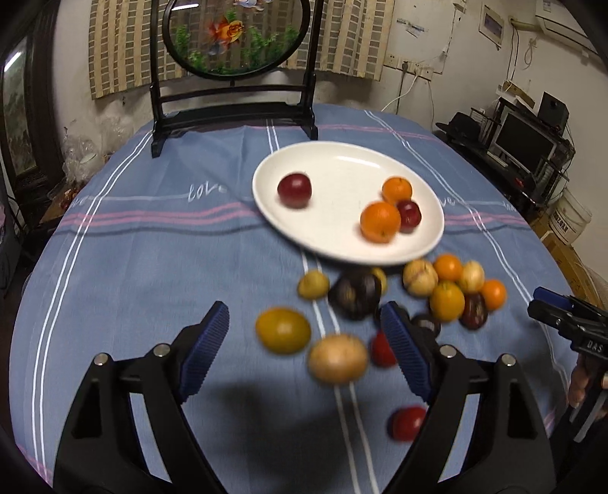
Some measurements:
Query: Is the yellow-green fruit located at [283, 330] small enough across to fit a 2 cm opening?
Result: No.
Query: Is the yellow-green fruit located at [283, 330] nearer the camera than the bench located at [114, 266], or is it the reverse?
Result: The yellow-green fruit.
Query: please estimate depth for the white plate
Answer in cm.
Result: About 37.2 cm.
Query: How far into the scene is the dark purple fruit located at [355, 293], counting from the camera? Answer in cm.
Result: About 18.8 cm.
